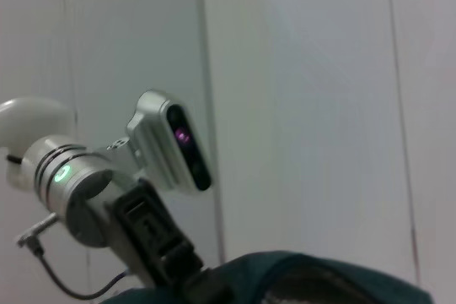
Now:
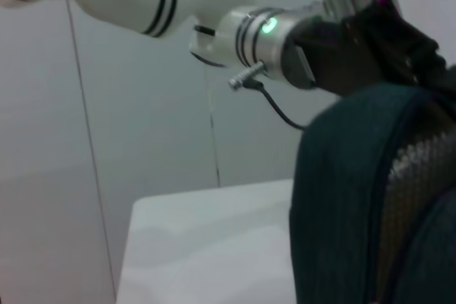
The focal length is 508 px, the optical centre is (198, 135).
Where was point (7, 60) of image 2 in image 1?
out of view
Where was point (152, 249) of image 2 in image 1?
out of view
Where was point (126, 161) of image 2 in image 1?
out of view
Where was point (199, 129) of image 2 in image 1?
[73, 270]
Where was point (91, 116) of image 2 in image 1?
out of view
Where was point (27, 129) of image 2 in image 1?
out of view
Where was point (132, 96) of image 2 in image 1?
out of view
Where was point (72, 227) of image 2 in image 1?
out of view
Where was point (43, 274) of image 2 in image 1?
out of view
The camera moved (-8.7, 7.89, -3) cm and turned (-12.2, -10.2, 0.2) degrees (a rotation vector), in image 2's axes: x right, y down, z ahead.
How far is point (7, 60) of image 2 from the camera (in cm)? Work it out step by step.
In image 1: out of view, so can't triangulate
Estimated depth ≈ 151.3 cm
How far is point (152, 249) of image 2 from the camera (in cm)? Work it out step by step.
In image 1: out of view, so can't triangulate
Estimated depth ≈ 58.9 cm
